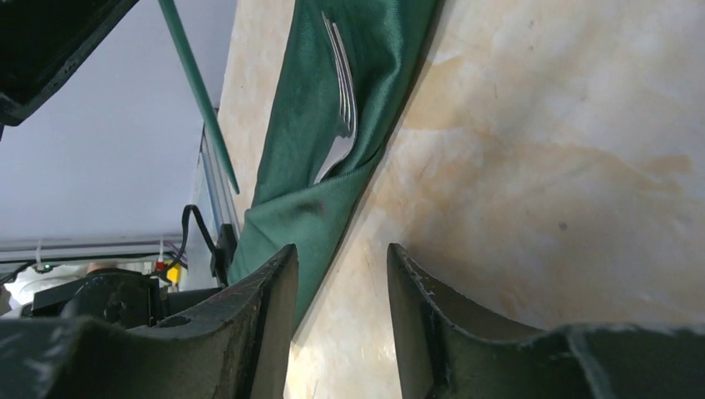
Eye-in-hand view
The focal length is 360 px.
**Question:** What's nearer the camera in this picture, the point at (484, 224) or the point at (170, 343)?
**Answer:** The point at (170, 343)

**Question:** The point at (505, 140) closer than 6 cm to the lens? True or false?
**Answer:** False

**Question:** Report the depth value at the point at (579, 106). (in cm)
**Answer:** 8.9 cm

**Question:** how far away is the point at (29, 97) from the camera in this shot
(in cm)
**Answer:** 12.0 cm

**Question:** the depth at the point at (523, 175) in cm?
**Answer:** 10.2 cm

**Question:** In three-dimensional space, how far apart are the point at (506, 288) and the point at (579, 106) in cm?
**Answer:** 5.4 cm

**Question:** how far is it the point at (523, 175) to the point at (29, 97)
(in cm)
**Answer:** 16.2 cm

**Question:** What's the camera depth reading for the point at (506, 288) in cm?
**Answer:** 10.7 cm

